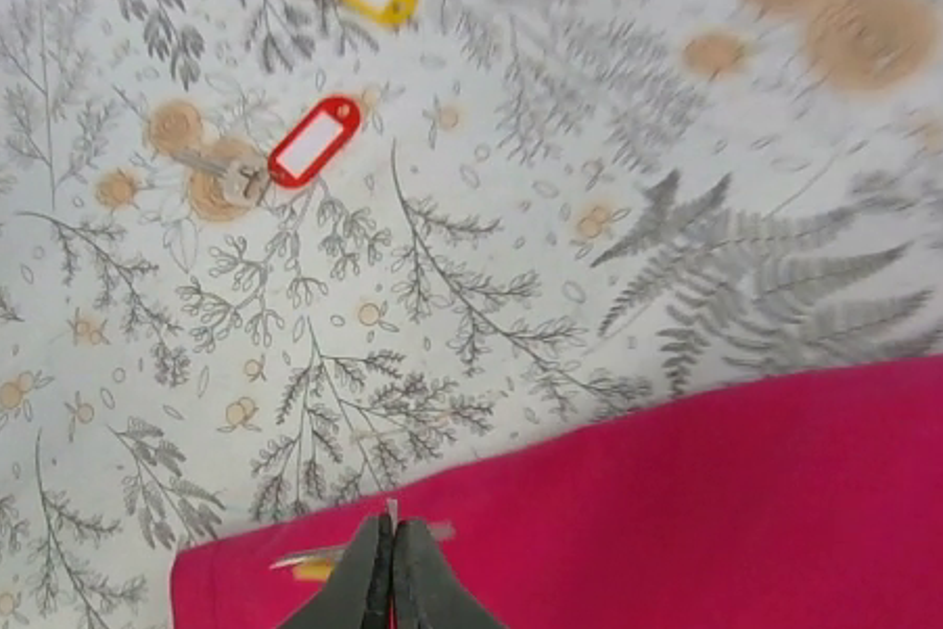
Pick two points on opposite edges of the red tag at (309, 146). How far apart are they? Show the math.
Actual size ≈ 4.9 cm
Opposite edges: (275, 181), (355, 101)
Size in the image = √((355 − 275)² + (181 − 101)²) = 113 px
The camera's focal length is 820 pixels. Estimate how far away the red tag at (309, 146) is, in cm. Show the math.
Depth = focal length × actual size / size in the image = 820 × 4.9 / 113 = 35.6 cm
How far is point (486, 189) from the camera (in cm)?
33.2
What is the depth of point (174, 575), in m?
0.312
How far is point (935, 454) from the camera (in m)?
0.250
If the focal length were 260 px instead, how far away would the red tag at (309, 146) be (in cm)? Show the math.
Depth = focal length × actual size / size in the image = 260 × 4.9 / 113 = 11.3 cm
